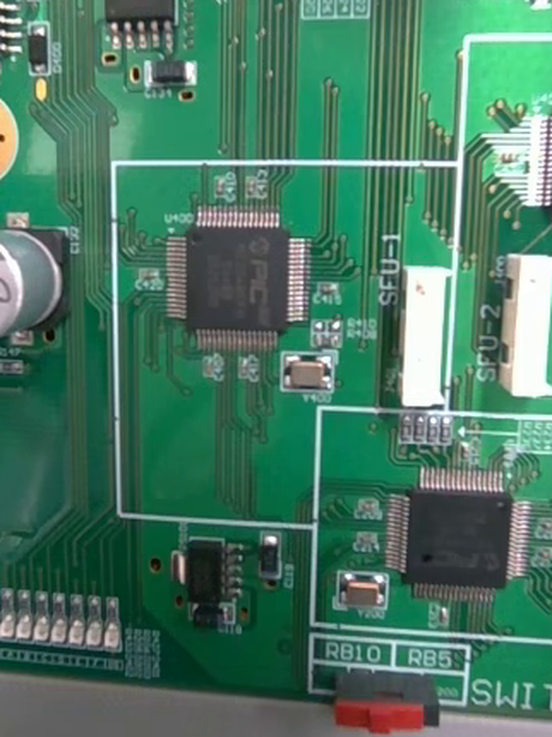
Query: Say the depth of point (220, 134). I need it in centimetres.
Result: 6.2
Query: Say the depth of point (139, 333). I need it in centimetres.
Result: 6.7
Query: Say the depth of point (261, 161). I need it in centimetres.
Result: 6.3
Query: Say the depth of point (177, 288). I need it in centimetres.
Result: 6.6
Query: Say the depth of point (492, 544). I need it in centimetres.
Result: 6.8
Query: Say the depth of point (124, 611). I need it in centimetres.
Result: 7.3
